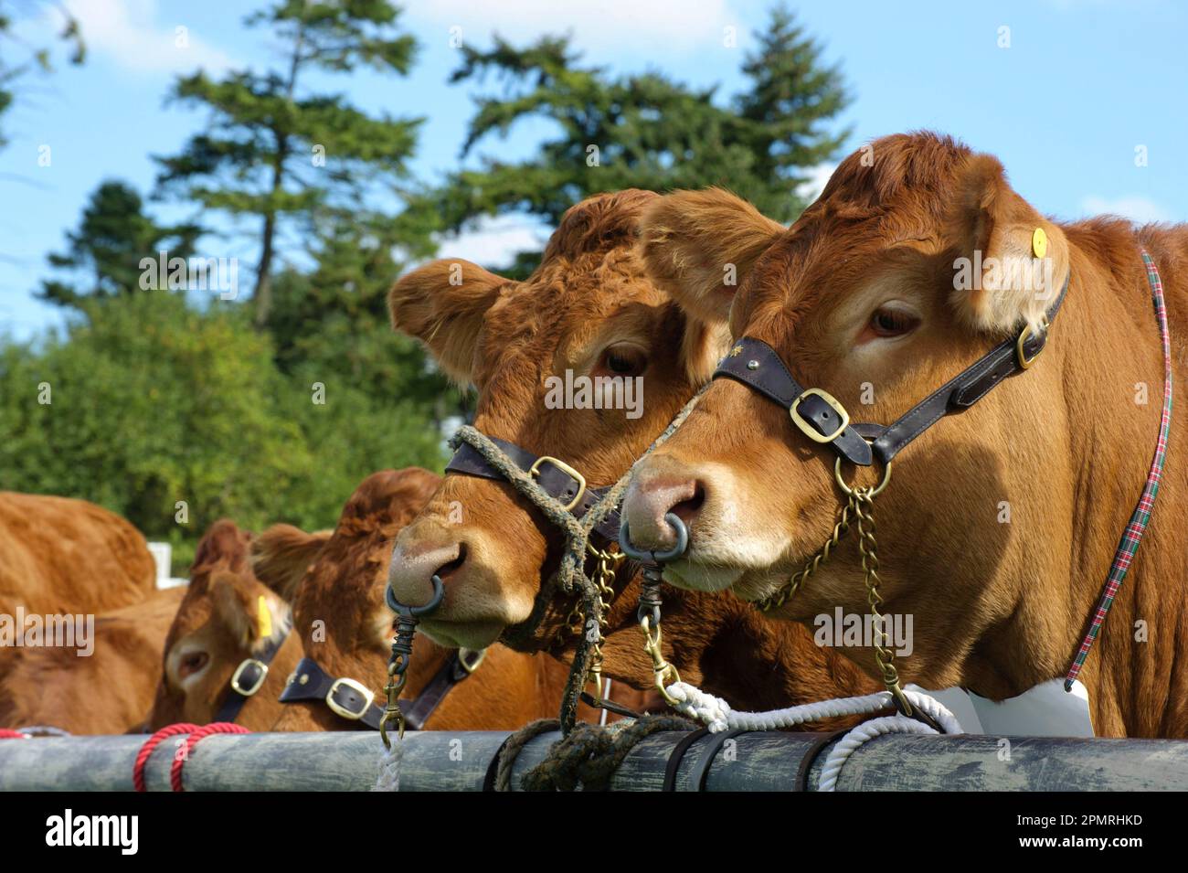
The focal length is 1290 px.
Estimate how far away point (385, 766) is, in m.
2.957
